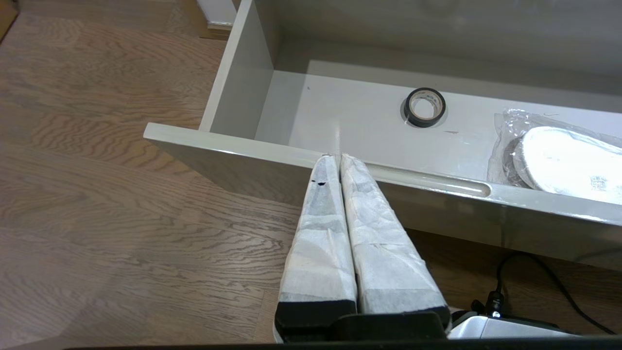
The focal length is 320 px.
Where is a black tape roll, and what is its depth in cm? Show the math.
Position in the image: (426, 94)
Edge pixels: (407, 98), (441, 116)
Apparent size = √((441 - 407)² + (116 - 98)²) = 38 px
Real size ≈ 6.3 cm
Distance = focal length · real size / apparent size = 320 · 6.3 / 38 = 53.1 cm
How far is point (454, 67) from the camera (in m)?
0.54
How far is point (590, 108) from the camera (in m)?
0.50
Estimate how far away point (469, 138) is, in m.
0.51
